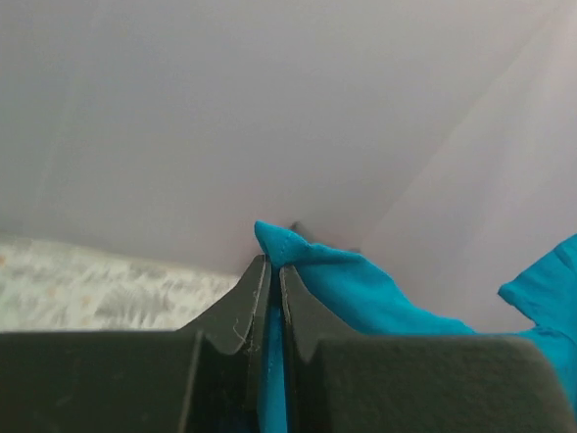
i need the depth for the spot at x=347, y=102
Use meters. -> Close to 0.815 m.
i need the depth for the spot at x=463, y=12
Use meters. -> Close to 0.790 m.
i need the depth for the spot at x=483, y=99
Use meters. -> Close to 0.949 m.
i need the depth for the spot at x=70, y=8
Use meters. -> Close to 0.529 m.
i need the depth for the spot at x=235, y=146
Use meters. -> Close to 0.771 m.
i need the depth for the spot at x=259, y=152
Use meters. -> Close to 0.802 m.
